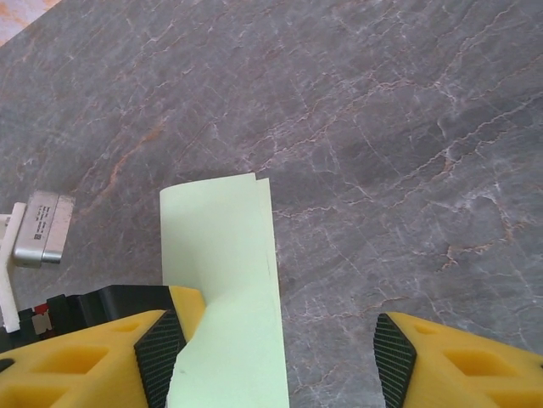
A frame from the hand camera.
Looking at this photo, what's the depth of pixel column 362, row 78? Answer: 227 millimeters
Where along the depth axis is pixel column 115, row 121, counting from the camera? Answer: 343 millimeters
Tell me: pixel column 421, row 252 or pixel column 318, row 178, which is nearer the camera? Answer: pixel column 421, row 252
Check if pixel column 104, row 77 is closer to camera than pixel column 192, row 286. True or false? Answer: false
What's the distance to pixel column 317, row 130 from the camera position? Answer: 236 millimeters
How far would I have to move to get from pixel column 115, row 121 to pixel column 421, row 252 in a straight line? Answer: 313 millimeters
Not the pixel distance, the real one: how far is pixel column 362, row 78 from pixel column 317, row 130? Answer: 46 millimeters
